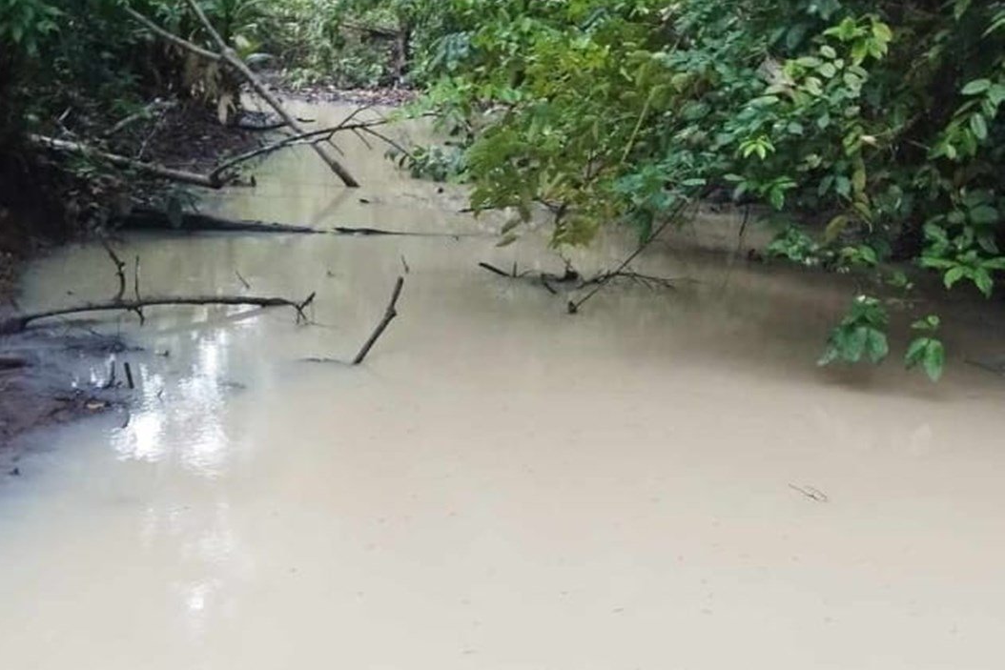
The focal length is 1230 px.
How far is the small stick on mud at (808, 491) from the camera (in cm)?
384.0
